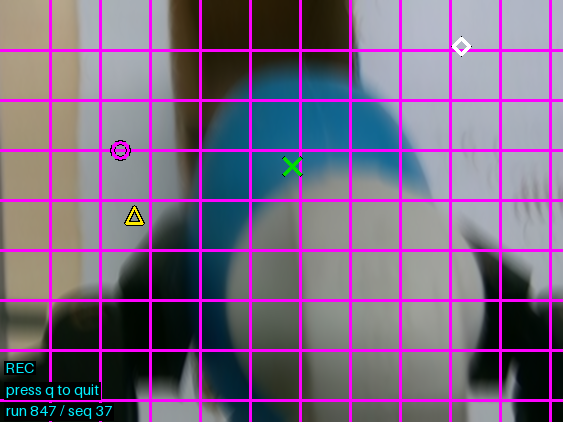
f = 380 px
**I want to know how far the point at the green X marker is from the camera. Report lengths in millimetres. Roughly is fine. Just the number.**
73

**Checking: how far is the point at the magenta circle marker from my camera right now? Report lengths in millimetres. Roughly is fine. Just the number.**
367

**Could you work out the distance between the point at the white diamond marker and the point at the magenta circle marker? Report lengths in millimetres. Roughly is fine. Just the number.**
349

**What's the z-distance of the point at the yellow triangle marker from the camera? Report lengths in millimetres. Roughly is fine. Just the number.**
365

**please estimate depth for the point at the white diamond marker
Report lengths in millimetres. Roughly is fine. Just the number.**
378

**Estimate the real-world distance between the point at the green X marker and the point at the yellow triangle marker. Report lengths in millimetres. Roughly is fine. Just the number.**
326

